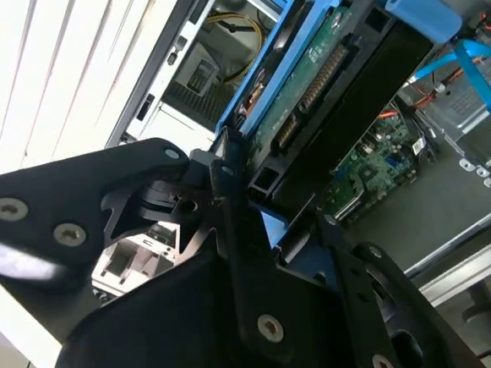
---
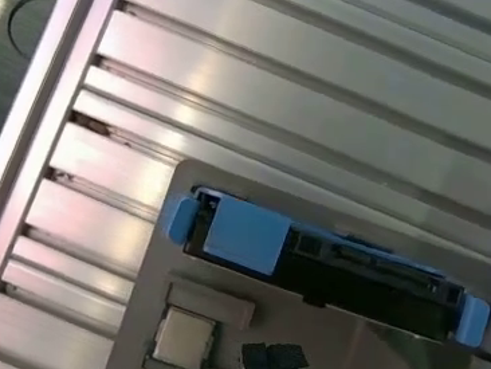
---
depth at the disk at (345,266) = 0.193 meters
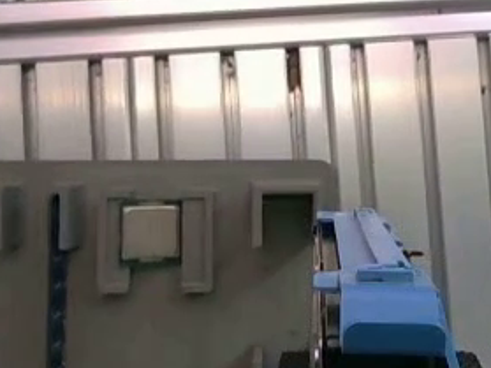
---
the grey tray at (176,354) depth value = 0.420 meters
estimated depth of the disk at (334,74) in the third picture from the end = 0.103 meters
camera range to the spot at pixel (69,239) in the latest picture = 0.410 meters
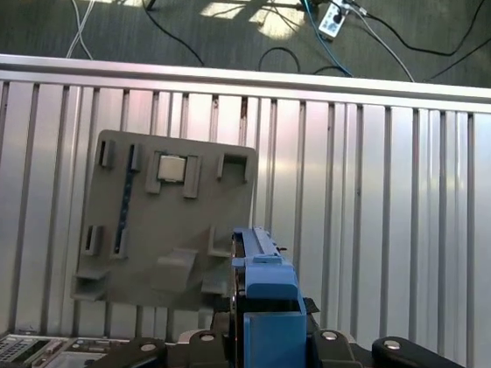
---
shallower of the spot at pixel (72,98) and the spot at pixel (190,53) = the spot at pixel (72,98)
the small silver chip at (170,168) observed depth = 0.441 meters
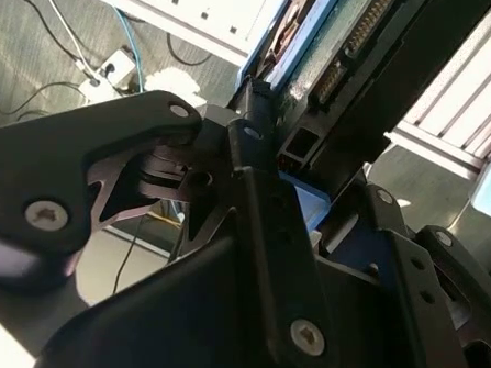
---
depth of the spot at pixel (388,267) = 0.096 meters
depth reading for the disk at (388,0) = 0.098 meters
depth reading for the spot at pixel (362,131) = 0.114 meters
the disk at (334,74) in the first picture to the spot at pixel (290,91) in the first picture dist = 0.024 meters
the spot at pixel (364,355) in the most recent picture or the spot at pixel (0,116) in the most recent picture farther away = the spot at pixel (0,116) in the most recent picture
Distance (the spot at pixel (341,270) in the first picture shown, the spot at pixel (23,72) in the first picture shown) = 0.504 meters
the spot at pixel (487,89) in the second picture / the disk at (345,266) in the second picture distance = 0.224 meters
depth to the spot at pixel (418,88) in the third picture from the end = 0.423 meters
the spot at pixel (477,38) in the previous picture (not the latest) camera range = 1.409 meters
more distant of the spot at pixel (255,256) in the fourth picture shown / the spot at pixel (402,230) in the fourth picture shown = the spot at pixel (402,230) in the fourth picture shown
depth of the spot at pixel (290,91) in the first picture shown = 0.125 meters
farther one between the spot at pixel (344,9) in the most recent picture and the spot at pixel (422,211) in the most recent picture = the spot at pixel (422,211) in the most recent picture
